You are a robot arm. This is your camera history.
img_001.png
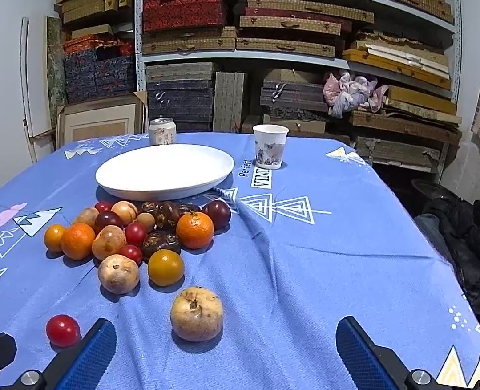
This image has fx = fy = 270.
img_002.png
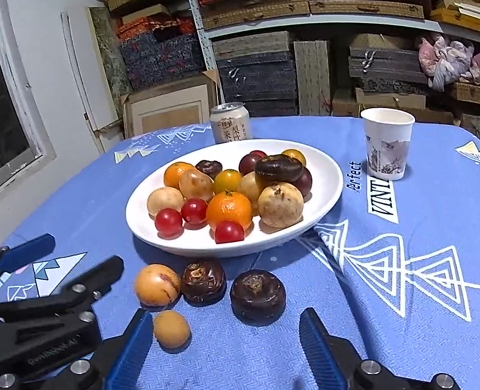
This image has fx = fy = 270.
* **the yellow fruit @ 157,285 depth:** 8.2 in
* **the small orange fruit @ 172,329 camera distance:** 6.9 in
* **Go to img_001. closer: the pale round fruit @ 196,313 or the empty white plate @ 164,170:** the pale round fruit
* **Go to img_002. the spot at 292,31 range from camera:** 47.2 in
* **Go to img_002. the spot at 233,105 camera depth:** 17.6 in
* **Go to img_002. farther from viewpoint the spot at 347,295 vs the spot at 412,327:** the spot at 347,295
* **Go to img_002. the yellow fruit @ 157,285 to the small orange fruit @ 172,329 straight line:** 1.8 in
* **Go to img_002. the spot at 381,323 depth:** 6.1 in
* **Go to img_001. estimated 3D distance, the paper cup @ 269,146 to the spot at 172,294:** 14.9 in
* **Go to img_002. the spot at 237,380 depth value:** 6.0 in
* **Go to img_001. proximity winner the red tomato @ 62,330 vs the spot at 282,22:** the red tomato @ 62,330
